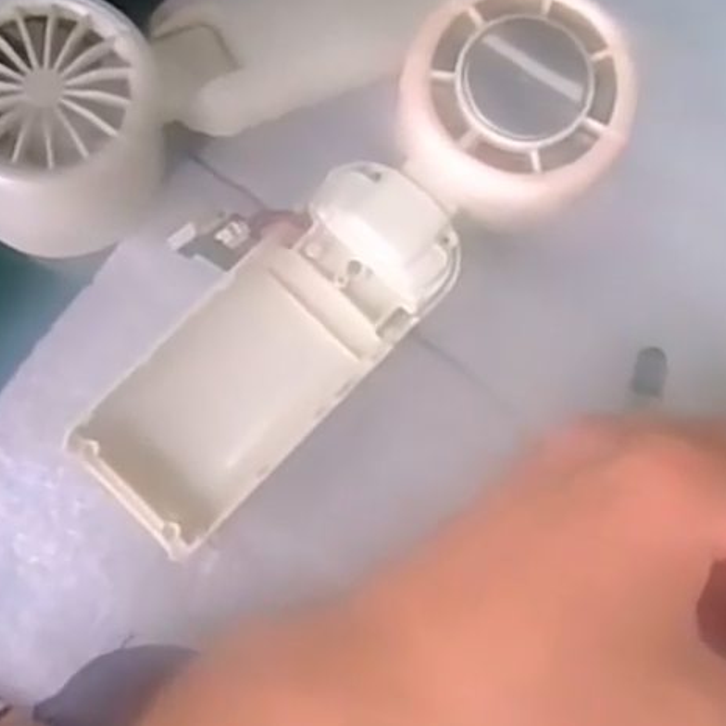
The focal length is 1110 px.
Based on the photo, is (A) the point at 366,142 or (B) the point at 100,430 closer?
(B) the point at 100,430

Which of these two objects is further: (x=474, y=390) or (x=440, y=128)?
(x=474, y=390)

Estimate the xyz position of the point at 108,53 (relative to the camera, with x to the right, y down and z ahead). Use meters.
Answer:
(-0.063, -0.077, 0.267)

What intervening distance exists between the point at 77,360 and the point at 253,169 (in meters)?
0.071

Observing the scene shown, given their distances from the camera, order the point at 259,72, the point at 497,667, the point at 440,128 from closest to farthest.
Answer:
the point at 497,667, the point at 440,128, the point at 259,72

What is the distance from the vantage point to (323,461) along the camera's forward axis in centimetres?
29.8

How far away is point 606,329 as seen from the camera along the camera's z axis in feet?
1.025

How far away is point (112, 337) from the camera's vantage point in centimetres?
29.6

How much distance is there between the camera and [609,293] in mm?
312

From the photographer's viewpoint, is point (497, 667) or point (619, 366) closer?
point (497, 667)

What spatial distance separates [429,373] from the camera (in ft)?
0.987

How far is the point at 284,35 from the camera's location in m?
0.295

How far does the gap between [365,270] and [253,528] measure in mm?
74

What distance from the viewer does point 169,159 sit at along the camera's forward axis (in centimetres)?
30.3

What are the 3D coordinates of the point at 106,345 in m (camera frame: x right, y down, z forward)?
(-0.069, -0.005, 0.296)

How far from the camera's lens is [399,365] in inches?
11.82

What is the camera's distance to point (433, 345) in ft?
0.994

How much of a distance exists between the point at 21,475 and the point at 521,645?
139mm

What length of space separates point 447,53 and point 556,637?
0.135 metres

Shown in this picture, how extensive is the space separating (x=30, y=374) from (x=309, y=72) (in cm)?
11.0

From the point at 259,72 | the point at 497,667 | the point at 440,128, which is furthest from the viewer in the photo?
the point at 259,72

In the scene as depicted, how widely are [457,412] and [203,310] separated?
0.074 metres

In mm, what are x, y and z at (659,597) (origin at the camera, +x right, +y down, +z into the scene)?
(61, 48, 237)
